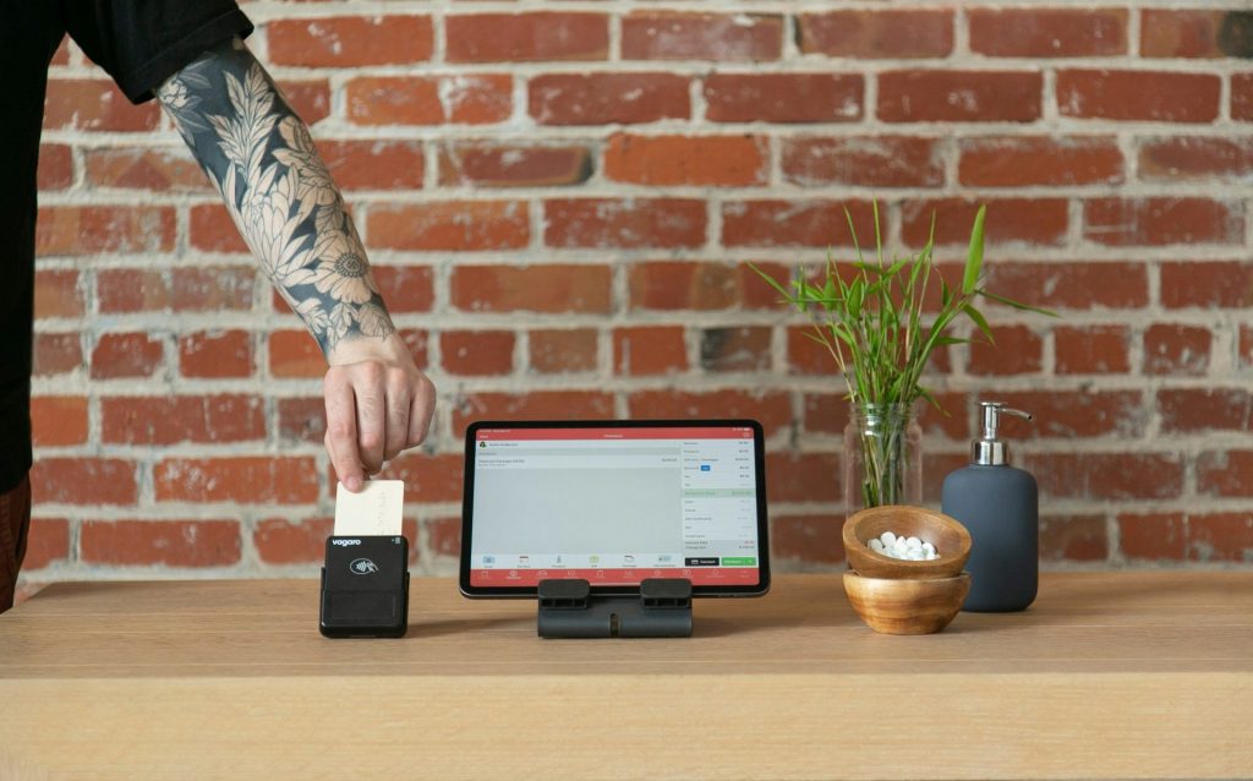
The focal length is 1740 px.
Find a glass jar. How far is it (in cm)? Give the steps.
Location: (882, 457)
Edge pixels: (877, 506), (887, 404)
Span in the image = √((887 − 877)² + (506 − 404)²) = 102 px
Actual span ≈ 9.4 cm
Depth = focal length × actual span / span in the image = 1740 × 9.4 / 102 = 160.4 cm
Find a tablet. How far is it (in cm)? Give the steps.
Location: (614, 506)
Edge pixels: (464, 508), (765, 506)
Span in the image = √((765 − 464)² + (508 − 506)²) = 301 px
Actual span ≈ 26.1 cm
Depth = focal length × actual span / span in the image = 1740 × 26.1 / 301 = 150.9 cm
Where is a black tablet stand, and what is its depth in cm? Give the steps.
Location: (616, 611)
Edge pixels: (539, 610), (690, 610)
Span in the image = 690 − 539 = 151 px
Actual span ≈ 12.6 cm
Depth = focal length × actual span / span in the image = 1740 × 12.6 / 151 = 145.2 cm
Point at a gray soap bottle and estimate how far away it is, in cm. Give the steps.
Location: (997, 519)
Edge pixels: (985, 402), (1005, 612)
Span in the image = √((1005 − 985)² + (612 − 402)²) = 211 px
Actual span ≈ 18.6 cm
Depth = focal length × actual span / span in the image = 1740 × 18.6 / 211 = 153.4 cm
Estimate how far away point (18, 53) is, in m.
1.571
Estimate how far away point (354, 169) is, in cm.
190.8
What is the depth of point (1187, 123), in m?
1.894
